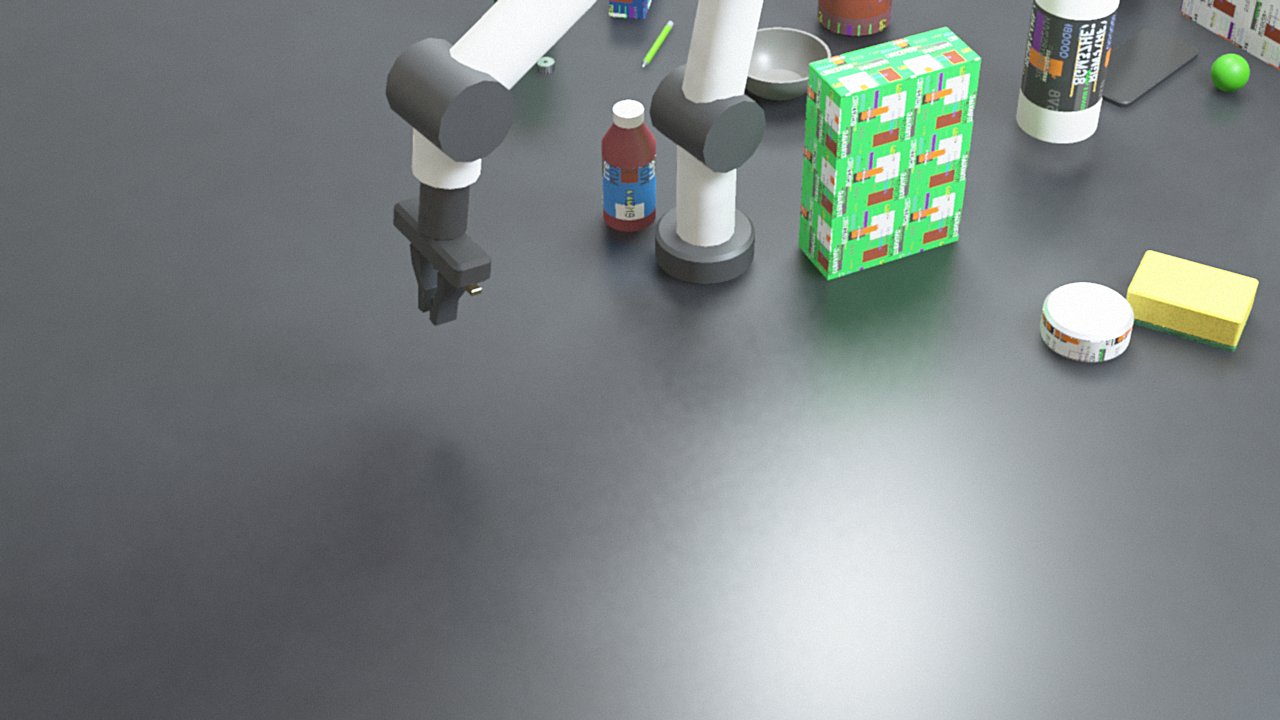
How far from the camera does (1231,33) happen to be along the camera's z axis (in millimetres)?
2303

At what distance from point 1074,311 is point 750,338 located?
30.9 centimetres

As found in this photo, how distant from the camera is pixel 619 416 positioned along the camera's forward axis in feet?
6.004

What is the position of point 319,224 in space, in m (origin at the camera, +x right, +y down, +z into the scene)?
(-0.332, -0.141, 2.054)

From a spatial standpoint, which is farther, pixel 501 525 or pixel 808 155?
pixel 808 155

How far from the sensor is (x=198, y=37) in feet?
7.642

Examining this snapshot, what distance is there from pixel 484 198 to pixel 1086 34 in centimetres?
65.3

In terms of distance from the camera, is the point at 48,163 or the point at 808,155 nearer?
the point at 808,155

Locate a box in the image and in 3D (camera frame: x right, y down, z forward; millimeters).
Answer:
(886, 151), at (237, -201, 1905)

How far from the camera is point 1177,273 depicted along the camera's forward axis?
192.2 cm

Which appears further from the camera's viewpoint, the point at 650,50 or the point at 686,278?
the point at 650,50

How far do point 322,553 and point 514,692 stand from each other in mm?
230

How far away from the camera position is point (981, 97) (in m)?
2.226

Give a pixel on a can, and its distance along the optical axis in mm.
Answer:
(1086,322), 1874 mm

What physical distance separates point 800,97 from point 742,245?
1.075 ft

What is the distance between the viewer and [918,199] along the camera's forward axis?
6.446 feet

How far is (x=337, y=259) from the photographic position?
200.9 cm

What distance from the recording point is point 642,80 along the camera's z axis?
2.255 metres

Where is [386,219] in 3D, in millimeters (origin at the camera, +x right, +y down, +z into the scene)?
(-264, -146, 2060)
